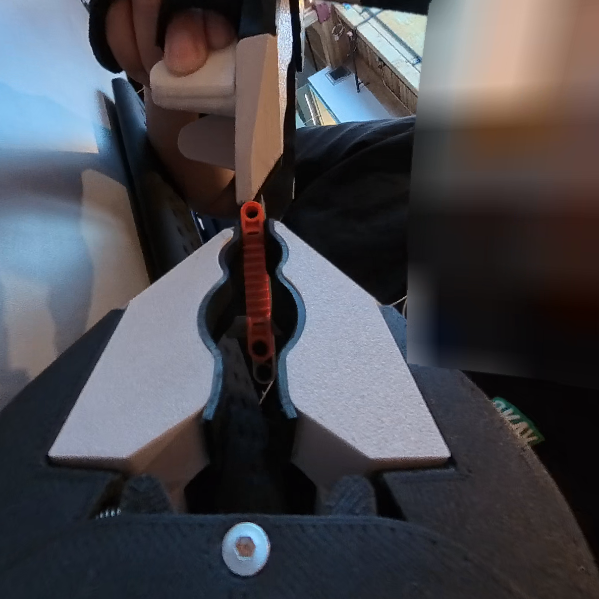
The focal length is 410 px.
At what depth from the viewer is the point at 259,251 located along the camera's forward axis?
0.138 meters

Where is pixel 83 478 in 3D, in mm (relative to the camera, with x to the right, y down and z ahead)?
(-34, 27, 61)

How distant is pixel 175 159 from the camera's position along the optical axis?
36.3 cm

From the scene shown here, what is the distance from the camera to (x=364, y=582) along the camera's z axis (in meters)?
0.051

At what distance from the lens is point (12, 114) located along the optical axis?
209 millimetres

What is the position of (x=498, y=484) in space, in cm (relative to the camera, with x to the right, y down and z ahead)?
(2.8, 2.7, 6.7)

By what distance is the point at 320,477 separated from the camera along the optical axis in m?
0.076

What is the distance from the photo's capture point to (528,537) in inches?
2.41

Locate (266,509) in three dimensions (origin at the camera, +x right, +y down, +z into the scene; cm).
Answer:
(-2.3, 11.9, 24.5)

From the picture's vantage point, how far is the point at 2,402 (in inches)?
5.06

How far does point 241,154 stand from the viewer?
0.144m

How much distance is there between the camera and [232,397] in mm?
275
